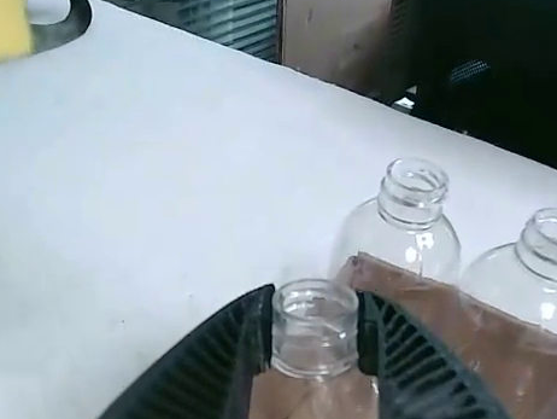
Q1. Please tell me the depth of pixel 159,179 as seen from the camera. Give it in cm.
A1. 35.5cm.

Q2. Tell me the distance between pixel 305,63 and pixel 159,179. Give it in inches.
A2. 34.4in.

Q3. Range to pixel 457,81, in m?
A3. 0.557m.

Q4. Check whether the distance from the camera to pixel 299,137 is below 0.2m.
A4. No.

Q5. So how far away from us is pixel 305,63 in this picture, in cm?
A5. 116.8cm.

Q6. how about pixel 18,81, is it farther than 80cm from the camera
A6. No.

